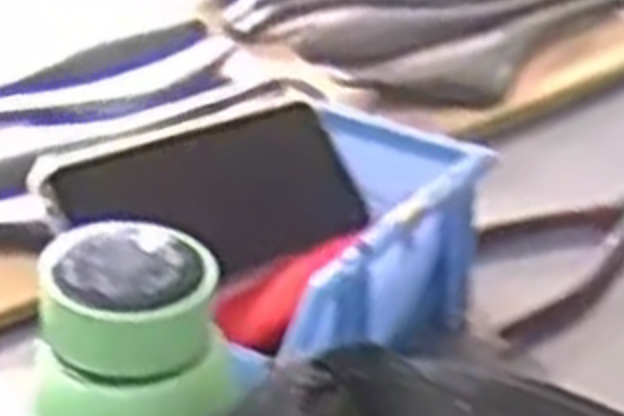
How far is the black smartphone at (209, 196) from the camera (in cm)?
71.3
